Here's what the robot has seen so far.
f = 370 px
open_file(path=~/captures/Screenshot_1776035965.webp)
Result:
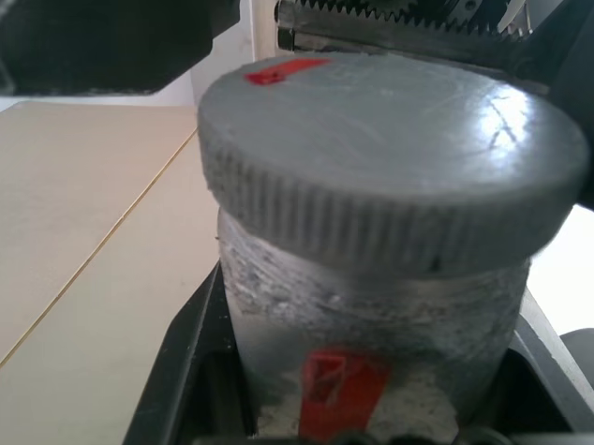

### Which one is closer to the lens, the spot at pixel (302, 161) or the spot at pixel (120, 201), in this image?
spot at pixel (302, 161)

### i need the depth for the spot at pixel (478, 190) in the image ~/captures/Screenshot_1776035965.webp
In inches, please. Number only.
1.8

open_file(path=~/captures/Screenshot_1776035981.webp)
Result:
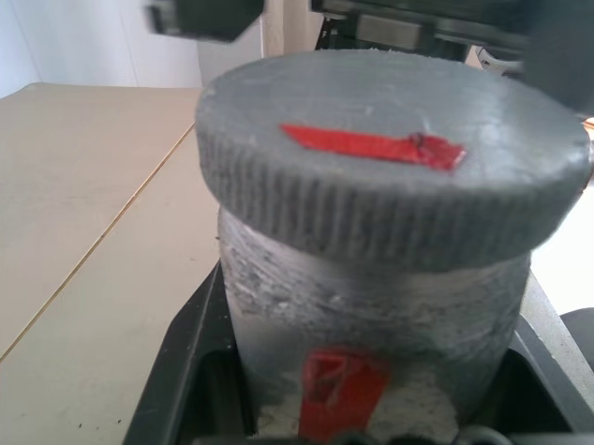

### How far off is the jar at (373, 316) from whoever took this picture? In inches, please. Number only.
2.2

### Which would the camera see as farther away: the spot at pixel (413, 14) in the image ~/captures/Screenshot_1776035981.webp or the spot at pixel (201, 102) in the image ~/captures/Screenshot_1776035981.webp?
spot at pixel (413, 14) in the image ~/captures/Screenshot_1776035981.webp

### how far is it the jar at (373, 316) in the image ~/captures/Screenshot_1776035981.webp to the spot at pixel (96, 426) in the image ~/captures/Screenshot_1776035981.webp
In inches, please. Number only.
8.7

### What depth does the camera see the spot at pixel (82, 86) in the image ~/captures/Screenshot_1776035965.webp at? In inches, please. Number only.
2.5

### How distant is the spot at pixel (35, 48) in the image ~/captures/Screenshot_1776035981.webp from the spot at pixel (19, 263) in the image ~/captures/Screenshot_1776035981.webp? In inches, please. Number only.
25.9

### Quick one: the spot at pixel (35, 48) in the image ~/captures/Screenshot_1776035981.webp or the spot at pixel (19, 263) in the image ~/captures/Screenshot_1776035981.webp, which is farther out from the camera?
spot at pixel (35, 48) in the image ~/captures/Screenshot_1776035981.webp

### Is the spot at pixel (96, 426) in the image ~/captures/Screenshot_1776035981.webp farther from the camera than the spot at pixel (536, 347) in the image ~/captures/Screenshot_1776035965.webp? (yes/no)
Yes.

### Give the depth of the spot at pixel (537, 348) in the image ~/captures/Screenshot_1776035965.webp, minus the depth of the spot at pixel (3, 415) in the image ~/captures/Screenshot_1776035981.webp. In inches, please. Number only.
-5.9

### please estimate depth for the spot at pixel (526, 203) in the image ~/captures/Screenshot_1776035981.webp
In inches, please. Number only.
1.9

